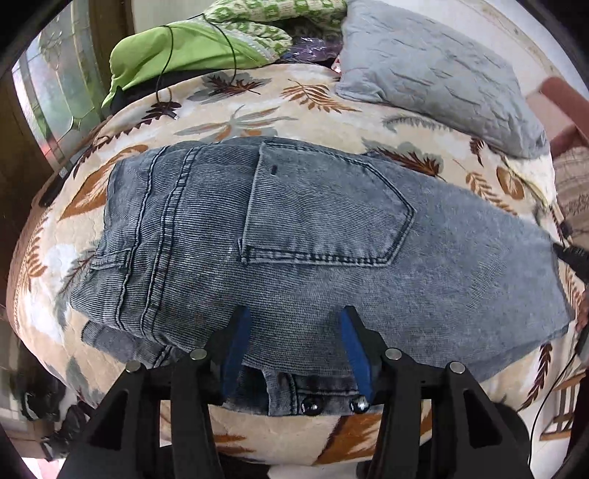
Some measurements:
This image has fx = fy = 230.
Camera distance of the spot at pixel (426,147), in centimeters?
~31.7cm

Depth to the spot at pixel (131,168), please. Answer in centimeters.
~14.9cm

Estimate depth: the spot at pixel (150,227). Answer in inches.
~4.9in

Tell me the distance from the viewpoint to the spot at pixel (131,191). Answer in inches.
~5.6in

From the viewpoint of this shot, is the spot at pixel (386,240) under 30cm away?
Yes

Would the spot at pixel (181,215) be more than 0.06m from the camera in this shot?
Yes

